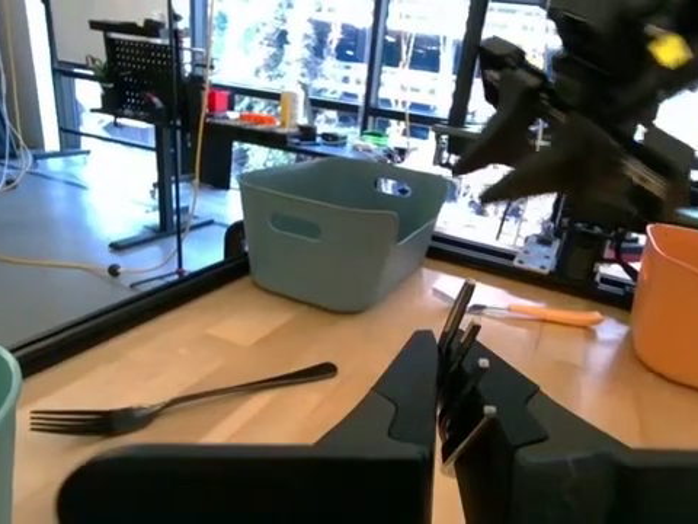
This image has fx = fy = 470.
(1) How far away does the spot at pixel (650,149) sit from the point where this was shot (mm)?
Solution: 255 mm.
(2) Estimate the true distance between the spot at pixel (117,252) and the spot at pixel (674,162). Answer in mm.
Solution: 2976 mm.
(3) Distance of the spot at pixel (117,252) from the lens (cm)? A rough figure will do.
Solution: 282 cm.
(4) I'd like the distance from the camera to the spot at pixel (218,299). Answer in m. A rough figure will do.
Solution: 0.51 m.
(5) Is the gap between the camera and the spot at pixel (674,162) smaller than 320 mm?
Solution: Yes.
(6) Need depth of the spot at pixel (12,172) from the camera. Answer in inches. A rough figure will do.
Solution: 155 in.
